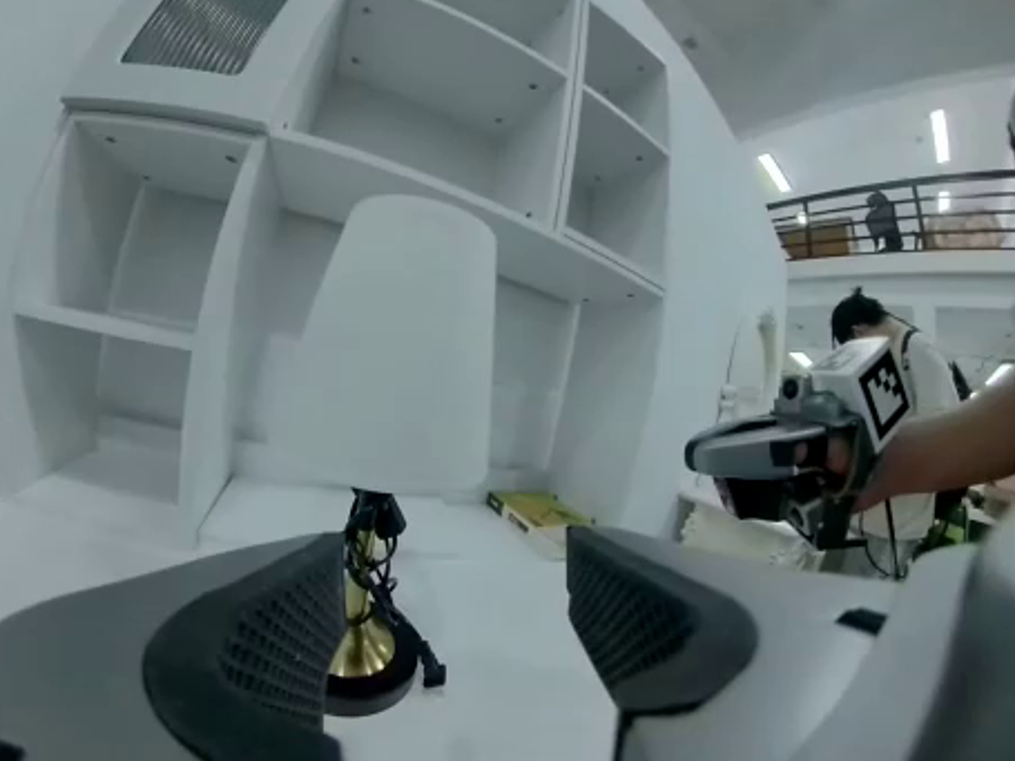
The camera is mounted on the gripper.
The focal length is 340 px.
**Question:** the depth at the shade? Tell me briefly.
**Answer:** The shade sits about 174 mm away.

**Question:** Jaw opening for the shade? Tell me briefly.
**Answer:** Approximately 115 mm.

